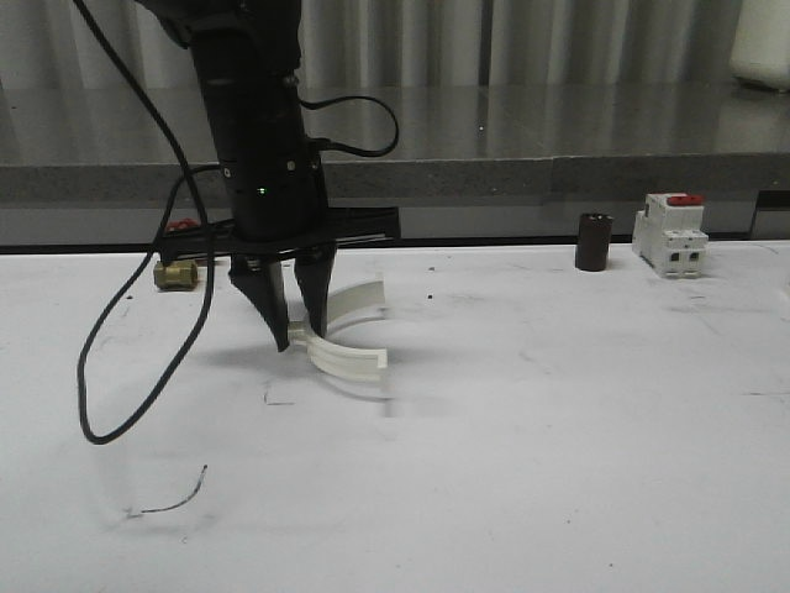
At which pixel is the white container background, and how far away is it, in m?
(760, 50), 1.014 m
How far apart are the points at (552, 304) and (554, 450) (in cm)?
19.5
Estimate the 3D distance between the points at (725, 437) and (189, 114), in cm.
117.4
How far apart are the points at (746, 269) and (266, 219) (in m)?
0.479
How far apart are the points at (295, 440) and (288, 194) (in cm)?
15.0
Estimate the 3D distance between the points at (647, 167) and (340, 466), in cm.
46.0
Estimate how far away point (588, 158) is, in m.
0.622
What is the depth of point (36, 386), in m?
0.426
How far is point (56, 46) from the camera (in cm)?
125.3
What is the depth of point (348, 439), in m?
0.370
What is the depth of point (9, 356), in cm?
46.3
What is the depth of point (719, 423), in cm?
37.9
